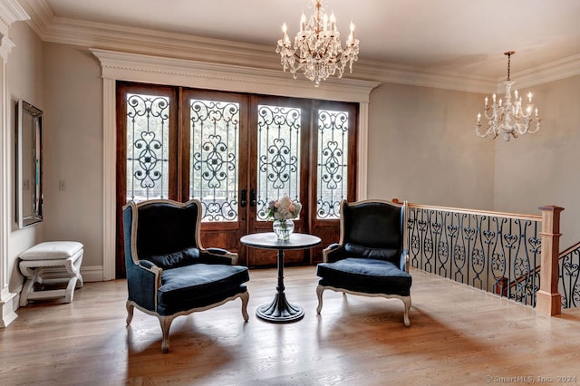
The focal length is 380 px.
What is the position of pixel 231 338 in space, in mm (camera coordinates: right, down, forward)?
(-438, 1089, 2812)

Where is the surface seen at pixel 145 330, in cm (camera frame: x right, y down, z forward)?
(-113, 107, 294)

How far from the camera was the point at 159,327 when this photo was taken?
299cm

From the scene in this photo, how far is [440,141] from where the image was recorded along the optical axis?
5.92 meters

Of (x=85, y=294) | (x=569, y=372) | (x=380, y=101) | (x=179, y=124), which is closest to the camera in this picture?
(x=569, y=372)

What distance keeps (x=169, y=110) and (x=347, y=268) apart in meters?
2.91

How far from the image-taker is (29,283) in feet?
11.5

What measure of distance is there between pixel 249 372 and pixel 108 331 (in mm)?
1304

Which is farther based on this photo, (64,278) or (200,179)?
(200,179)

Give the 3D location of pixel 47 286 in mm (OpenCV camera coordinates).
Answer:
(-2510, 971, 3889)

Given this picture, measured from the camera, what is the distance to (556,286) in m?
3.46

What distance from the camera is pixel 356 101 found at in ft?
17.6

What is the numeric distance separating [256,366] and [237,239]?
2650 millimetres

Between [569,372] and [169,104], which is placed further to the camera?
[169,104]

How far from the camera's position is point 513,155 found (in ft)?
19.7

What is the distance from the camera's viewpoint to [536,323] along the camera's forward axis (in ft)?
10.5

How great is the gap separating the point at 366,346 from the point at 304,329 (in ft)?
1.73

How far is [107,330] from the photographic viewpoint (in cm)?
293

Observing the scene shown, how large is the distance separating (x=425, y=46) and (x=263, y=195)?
282 centimetres

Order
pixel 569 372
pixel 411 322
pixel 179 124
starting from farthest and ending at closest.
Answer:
pixel 179 124 → pixel 411 322 → pixel 569 372

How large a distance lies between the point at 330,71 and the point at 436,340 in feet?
7.45

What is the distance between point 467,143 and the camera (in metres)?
6.09
